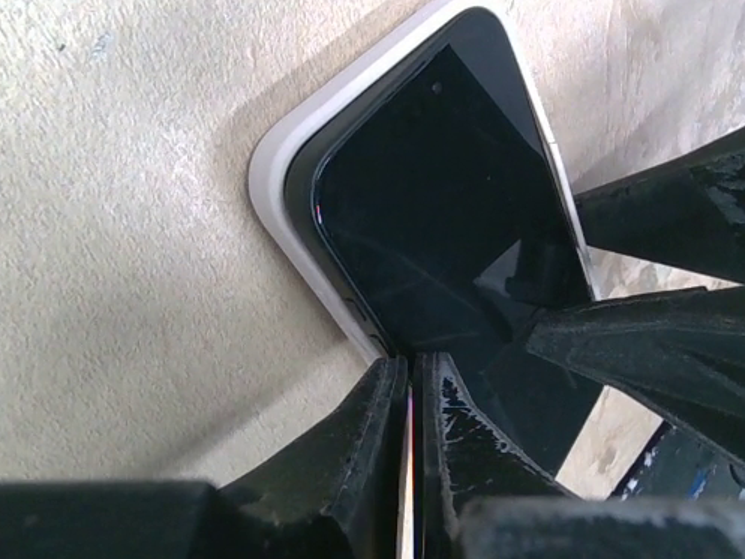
**Looking at this frame, how far are the fingertips from the phone?**
4.0 cm

